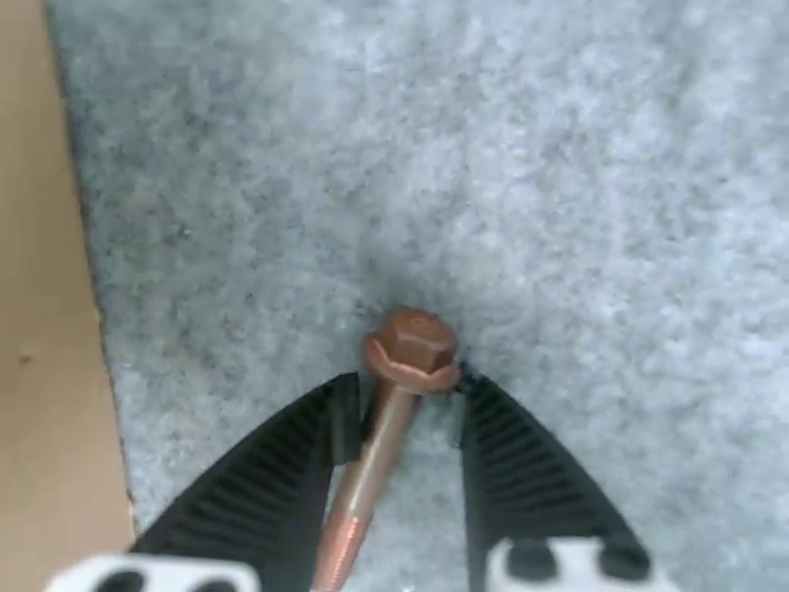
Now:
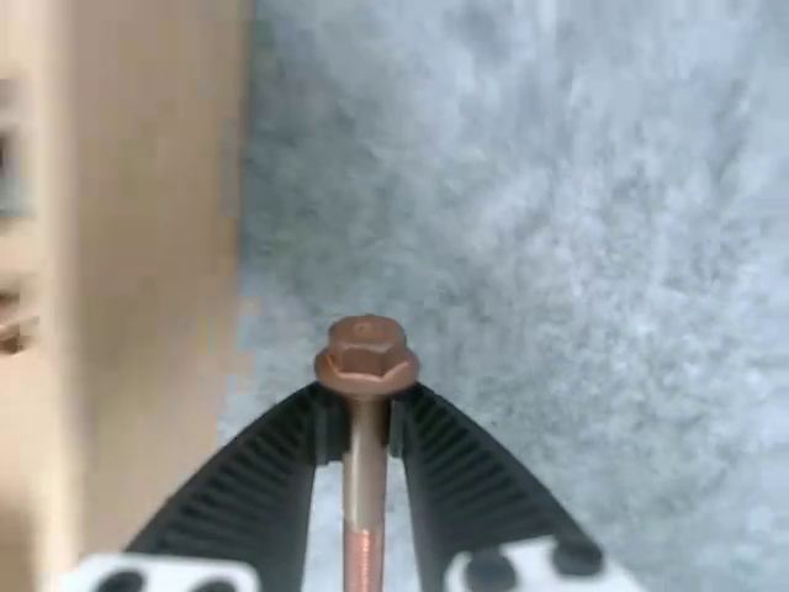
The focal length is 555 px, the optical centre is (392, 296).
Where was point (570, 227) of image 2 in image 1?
[496, 203]
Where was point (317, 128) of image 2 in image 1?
[159, 134]
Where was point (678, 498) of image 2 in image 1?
[685, 499]
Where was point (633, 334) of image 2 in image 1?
[597, 319]
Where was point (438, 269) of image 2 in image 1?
[348, 281]
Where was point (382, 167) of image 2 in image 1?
[251, 168]
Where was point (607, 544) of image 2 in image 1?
hidden
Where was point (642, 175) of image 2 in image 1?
[574, 121]
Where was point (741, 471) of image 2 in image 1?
[756, 456]
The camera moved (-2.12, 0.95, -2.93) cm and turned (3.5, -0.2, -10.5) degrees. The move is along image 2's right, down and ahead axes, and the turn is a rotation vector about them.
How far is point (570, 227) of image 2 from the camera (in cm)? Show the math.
Same point in image 1: (496, 203)
Lens distortion: small
Corrected for the turn = (496, 203) rotated by (-3.5, 0.2, 10.5) degrees = (509, 258)
Shift in x = 509 - 570 = -61 px
Pixels from centre = 509 - 392 = 117 px
Depth = (focal length × move right - pixels from centre × move ahead) / shift = (555 × (-2.12) - 117 × (-2.93)) / (-61) = (-1176.6 - (-342.81)) / (-61) = -833.79 / (-61) = 13.7 cm
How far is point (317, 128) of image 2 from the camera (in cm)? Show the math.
Same point in image 1: (159, 134)
Lens distortion: small
Corrected for the turn = (159, 134) rotated by (-3.5, 0.2, 10.5) degrees = (195, 132)
Shift in x = 195 - 317 = -122 px
Pixels from centre = 195 - 392 = -197 px
Depth = (focal length × move right - pixels from centre × move ahead) / shift = (555 × (-2.12) - (-197) × (-2.93)) / (-122) = (-1176.6 - 577.21) / (-122) = -1753.81 / (-122) = 14.4 cm
